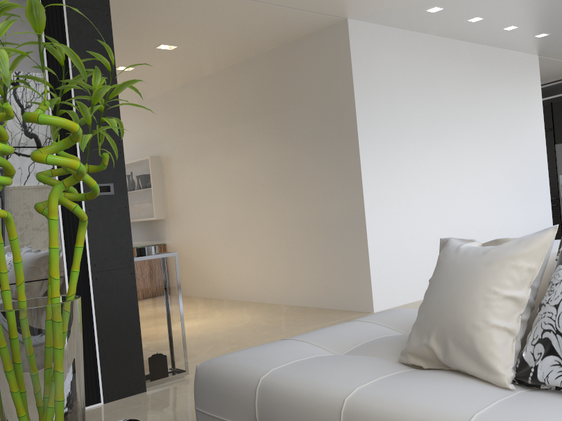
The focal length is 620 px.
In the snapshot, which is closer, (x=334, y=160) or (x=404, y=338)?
(x=404, y=338)

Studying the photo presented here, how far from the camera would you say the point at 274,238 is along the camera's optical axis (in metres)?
7.14

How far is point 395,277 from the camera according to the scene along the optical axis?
6.26 metres

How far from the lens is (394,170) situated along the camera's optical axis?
6352 millimetres

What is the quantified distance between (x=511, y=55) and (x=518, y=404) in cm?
719

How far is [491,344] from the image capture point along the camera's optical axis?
194 cm

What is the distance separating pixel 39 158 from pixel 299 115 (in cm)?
552

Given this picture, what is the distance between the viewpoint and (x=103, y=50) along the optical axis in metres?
3.95

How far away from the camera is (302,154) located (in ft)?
21.9

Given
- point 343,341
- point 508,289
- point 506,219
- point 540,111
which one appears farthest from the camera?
point 540,111

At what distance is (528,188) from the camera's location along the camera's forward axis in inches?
319

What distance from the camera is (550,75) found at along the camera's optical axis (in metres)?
10.1

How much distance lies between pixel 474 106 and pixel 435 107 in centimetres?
79

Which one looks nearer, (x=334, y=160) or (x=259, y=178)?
(x=334, y=160)

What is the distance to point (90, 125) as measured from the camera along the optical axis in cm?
144

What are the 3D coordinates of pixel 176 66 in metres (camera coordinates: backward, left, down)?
(-7.35, 1.24, -1.71)

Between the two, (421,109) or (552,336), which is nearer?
(552,336)

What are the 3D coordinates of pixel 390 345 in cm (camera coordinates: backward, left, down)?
(-258, -46, 57)

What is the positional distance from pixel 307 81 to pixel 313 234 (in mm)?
1626

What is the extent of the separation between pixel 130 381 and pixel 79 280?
2.41 ft

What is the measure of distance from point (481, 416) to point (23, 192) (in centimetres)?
287

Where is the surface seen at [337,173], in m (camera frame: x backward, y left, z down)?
(-6.28, -0.58, -0.38)

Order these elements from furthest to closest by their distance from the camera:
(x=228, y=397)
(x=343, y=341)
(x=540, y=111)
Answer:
1. (x=540, y=111)
2. (x=343, y=341)
3. (x=228, y=397)
